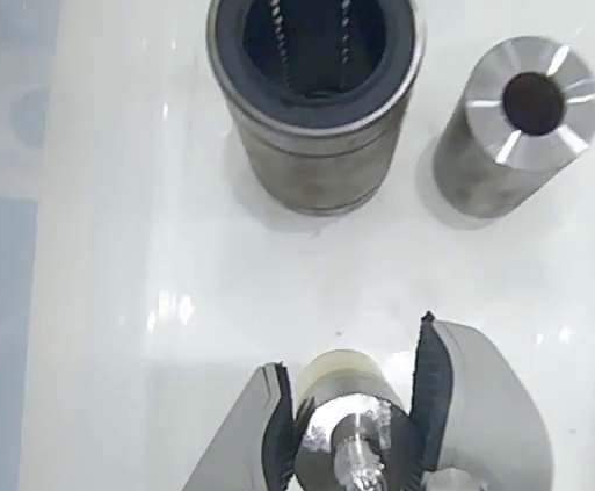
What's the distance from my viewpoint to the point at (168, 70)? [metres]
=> 0.220 metres
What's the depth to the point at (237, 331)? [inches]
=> 7.8 inches
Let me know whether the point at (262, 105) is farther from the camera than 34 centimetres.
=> no
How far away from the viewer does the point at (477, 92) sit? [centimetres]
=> 15.7 centimetres
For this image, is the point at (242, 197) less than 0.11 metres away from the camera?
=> no
